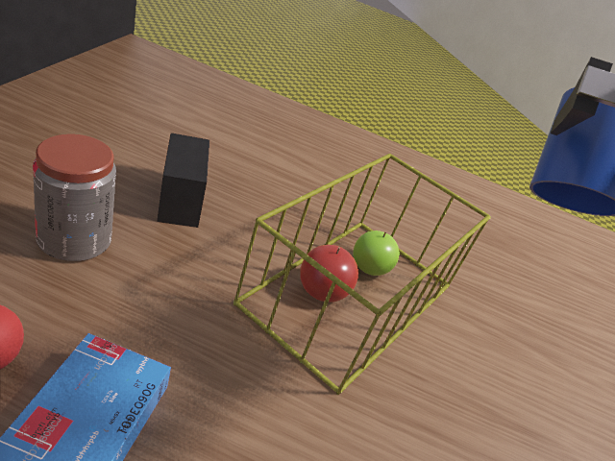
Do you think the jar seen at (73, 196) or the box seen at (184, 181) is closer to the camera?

The jar

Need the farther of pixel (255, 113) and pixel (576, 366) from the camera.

Pixel (255, 113)

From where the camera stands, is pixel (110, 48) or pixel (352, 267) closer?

Pixel (352, 267)

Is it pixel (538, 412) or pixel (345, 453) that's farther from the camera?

Pixel (538, 412)

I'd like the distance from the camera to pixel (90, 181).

604 mm

